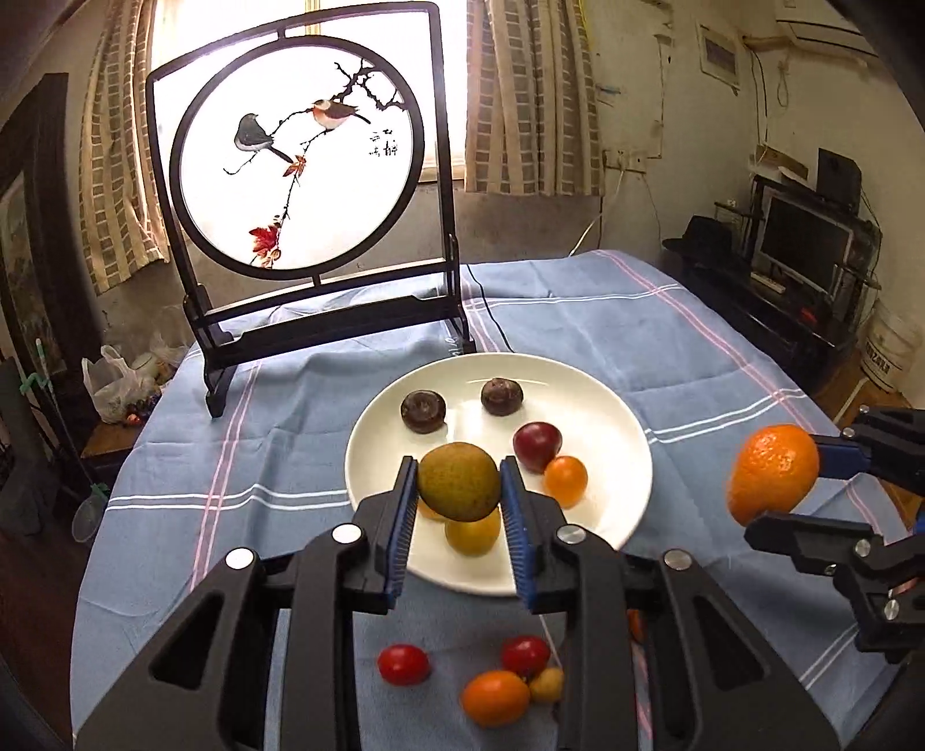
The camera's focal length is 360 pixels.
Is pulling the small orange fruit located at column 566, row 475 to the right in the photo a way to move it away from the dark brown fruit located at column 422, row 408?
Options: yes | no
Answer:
yes
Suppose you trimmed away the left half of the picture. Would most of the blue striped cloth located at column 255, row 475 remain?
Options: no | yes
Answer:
no
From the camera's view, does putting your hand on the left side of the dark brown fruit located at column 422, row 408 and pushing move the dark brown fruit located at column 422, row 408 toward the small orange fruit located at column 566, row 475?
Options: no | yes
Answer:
yes
